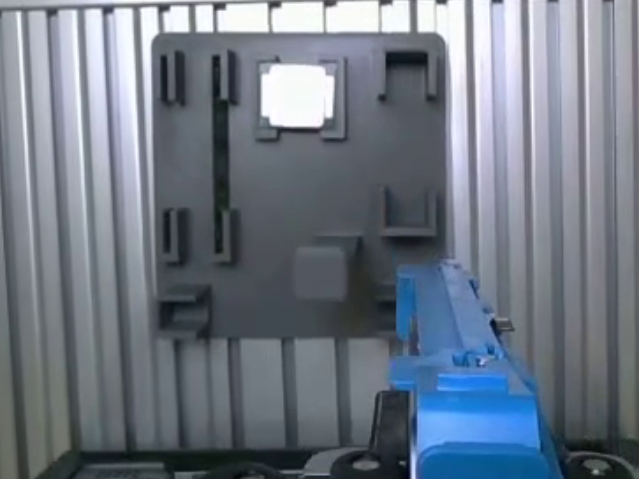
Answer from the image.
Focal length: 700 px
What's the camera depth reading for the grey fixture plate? Its depth is about 49.1 centimeters.
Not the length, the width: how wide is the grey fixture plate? 20.7 centimeters
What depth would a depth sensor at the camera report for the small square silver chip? I'd say 48.1 centimeters.
